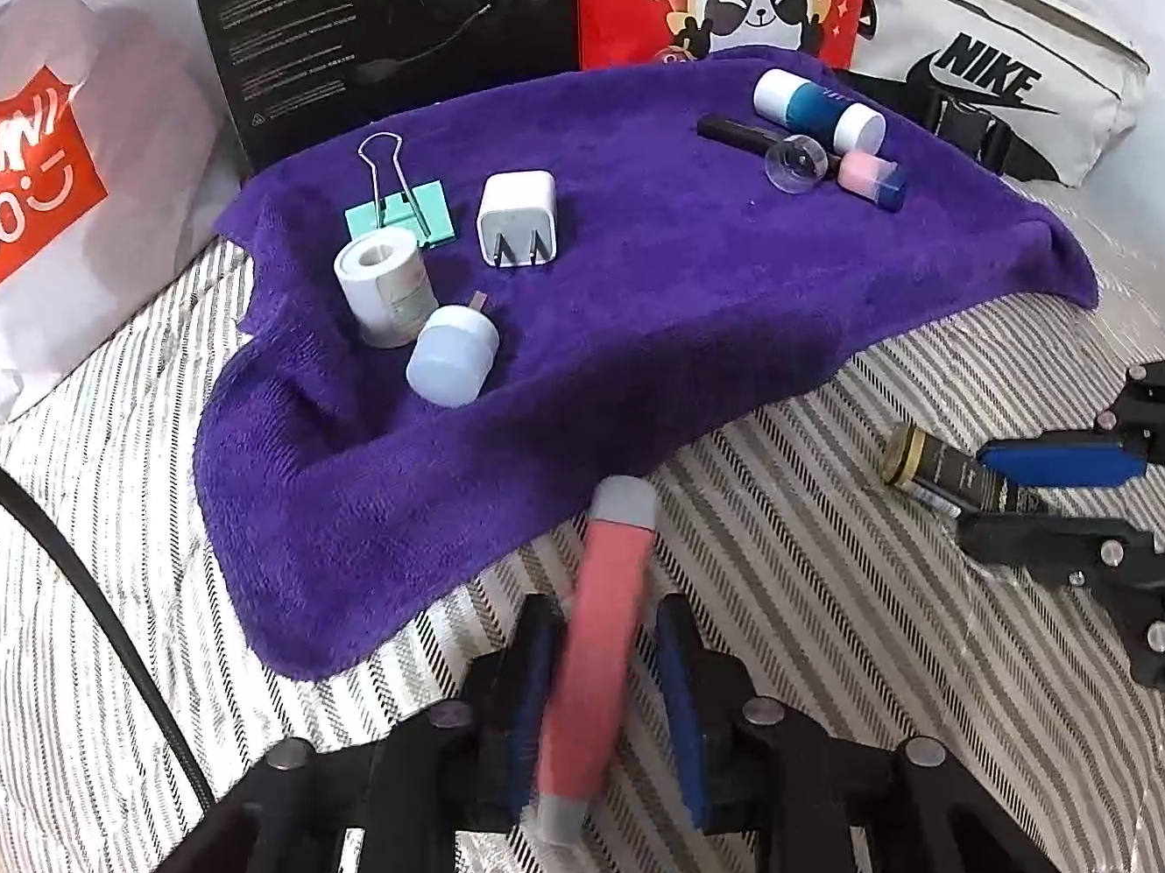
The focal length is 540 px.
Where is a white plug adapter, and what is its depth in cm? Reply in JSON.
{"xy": [518, 221], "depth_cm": 17.1}
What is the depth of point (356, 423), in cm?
13.1
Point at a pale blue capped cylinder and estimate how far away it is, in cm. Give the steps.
Location: (452, 357)
Endpoints: (430, 402), (476, 309)
Apparent size = sqrt((476 - 430)^2 + (402 - 309)^2) = 104 px
True size: about 2.9 cm
Depth = focal length * true size / apparent size = 540 * 2.9 / 104 = 15.1 cm
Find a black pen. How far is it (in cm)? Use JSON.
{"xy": [745, 134], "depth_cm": 23.6}
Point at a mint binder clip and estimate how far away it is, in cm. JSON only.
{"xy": [399, 208], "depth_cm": 18.5}
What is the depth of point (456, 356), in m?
0.139
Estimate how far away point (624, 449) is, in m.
0.134
